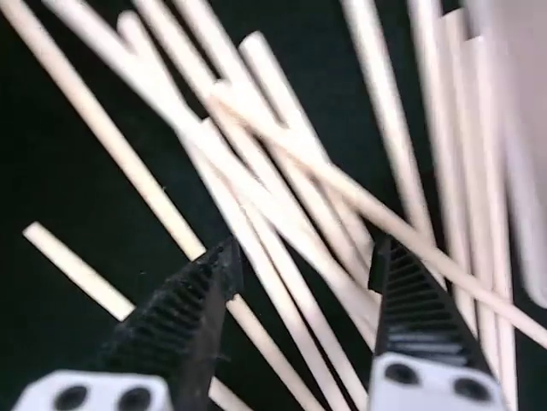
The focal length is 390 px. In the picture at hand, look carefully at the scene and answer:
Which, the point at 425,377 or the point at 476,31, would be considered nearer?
the point at 425,377

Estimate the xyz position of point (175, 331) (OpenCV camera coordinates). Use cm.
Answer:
(-2.2, 3.0, 9.1)

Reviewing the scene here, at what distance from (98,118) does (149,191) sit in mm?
24

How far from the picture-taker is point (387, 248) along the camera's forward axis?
0.383ft

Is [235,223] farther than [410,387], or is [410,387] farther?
[235,223]

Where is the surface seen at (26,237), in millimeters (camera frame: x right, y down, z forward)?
(-70, 11, 113)

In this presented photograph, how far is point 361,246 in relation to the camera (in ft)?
0.429

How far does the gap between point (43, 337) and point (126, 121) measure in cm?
7.2

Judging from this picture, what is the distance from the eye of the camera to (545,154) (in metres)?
0.121

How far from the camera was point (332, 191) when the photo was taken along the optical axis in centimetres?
12.6

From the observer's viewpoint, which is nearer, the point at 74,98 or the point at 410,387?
the point at 410,387

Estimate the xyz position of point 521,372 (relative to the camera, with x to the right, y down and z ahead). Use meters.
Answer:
(0.102, 0.069, 0.156)

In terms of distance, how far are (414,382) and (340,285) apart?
61mm

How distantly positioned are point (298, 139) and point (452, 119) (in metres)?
0.051

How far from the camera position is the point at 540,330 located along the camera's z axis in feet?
0.482

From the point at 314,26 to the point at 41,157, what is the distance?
3.40 inches

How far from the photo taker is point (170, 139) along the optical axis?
11.4cm

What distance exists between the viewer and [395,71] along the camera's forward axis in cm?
12.1

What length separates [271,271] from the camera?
0.127 metres

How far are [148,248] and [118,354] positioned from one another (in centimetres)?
4.1

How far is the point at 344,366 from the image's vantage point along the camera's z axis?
13.9 centimetres
